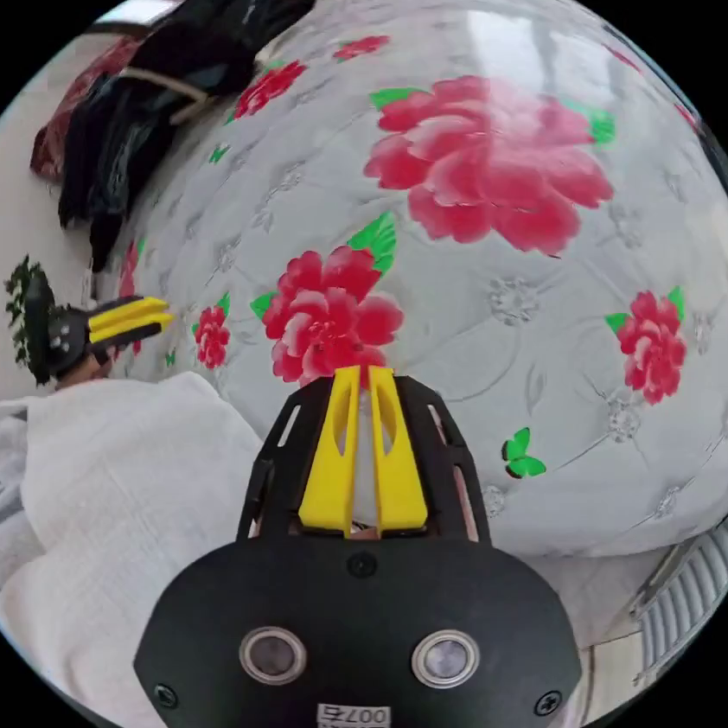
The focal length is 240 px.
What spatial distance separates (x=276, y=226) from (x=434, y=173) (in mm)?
147

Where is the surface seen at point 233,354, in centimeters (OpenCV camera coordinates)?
(-13.7, -1.2, 23.4)

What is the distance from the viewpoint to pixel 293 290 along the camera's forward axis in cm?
19.7

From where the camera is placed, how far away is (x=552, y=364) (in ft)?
0.409

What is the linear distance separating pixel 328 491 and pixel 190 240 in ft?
1.258

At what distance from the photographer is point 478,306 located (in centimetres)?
14.1

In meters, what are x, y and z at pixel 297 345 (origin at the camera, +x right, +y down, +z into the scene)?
(-0.055, -0.016, 0.198)

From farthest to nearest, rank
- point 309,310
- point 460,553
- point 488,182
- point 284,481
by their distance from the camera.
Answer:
point 309,310, point 488,182, point 284,481, point 460,553

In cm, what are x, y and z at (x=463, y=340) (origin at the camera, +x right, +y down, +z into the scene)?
(6.3, -1.5, 14.6)

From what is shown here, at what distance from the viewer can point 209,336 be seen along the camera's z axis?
25.3cm

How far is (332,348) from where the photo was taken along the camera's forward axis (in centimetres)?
18.4

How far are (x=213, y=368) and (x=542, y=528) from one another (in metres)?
0.355

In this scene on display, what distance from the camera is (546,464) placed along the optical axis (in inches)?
4.98

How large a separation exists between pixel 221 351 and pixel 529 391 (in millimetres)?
287

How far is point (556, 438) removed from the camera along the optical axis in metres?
0.124

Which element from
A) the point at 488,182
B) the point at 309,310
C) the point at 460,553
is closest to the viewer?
the point at 460,553

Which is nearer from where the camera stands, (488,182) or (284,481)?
(284,481)

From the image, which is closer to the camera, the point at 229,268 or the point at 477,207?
the point at 477,207

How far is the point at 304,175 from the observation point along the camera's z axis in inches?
7.23

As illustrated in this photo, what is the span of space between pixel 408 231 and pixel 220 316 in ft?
0.701

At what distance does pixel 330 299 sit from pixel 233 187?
8.61 inches

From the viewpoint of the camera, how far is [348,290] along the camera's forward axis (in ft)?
0.579
